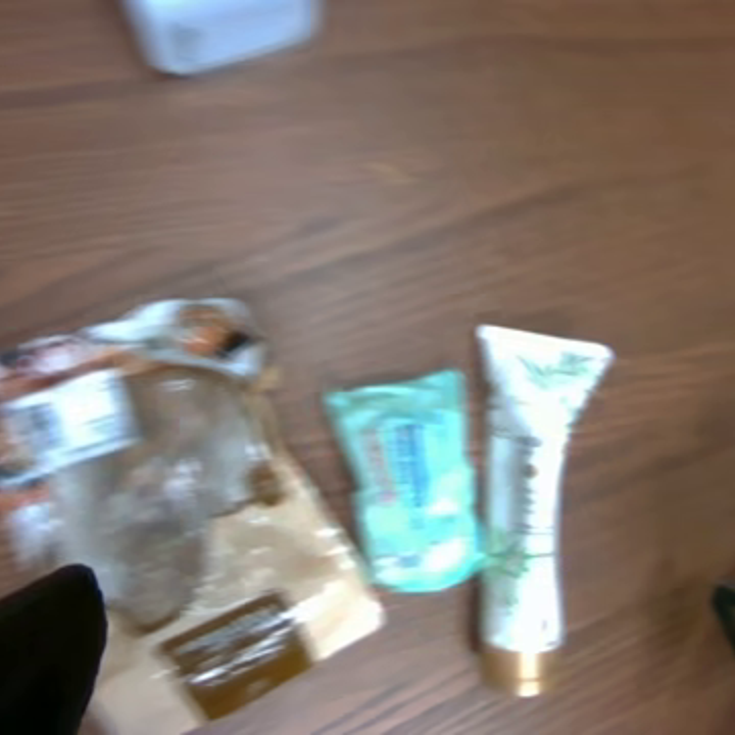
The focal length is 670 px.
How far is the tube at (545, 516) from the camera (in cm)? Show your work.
Physical span ≈ 21.0 cm
Edge pixels: (545, 335), (545, 691)
Span in the image = 691 - 335 = 356 px
Distance = focal length × physical span / span in the image = 670 × 21.0 / 356 = 39.5 cm
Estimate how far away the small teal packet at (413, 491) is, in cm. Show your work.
Physical span ≈ 12.0 cm
Edge pixels: (393, 385), (433, 591)
Span in the image = √((433 - 393)² + (591 - 385)²) = 210 px
Distance = focal length × physical span / span in the image = 670 × 12.0 / 210 = 38.3 cm
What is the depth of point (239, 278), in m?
0.378
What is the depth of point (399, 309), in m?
0.403
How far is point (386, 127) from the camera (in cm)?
40.1
